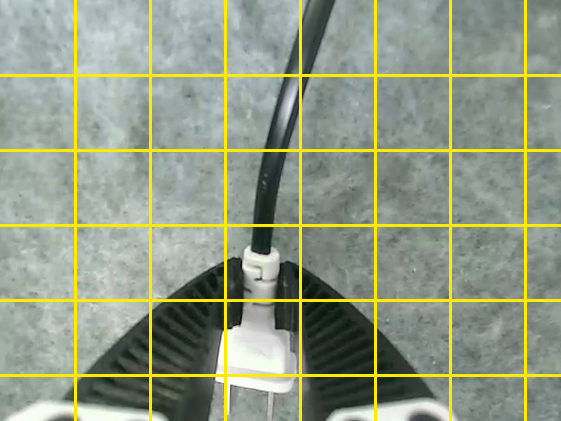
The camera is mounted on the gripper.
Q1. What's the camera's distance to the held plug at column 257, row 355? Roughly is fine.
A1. 12 cm

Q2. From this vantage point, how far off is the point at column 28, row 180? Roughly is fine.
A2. 13 cm

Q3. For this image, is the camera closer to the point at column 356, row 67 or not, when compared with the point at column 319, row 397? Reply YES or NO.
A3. NO

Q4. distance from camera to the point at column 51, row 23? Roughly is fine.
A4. 12 cm

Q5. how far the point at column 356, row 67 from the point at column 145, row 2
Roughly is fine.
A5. 6 cm

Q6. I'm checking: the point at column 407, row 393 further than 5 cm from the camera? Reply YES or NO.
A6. YES

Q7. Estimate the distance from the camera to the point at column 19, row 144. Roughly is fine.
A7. 12 cm

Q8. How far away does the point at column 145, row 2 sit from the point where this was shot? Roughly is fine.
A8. 11 cm

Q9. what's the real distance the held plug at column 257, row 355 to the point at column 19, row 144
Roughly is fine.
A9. 9 cm

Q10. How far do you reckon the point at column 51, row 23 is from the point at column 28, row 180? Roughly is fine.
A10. 4 cm

